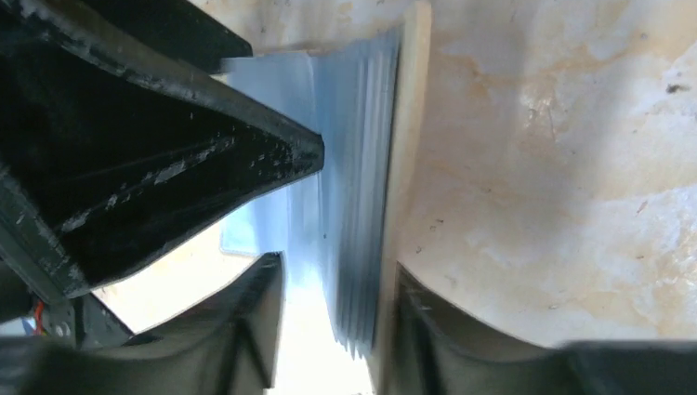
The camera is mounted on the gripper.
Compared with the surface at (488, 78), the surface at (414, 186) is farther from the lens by 2.2cm.
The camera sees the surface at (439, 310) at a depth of 9.0cm.
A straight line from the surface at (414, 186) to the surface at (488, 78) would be 4.8cm long.
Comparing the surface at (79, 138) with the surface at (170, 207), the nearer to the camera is the surface at (79, 138).
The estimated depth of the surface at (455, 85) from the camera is 14.5cm.
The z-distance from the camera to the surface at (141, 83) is 8.6cm.
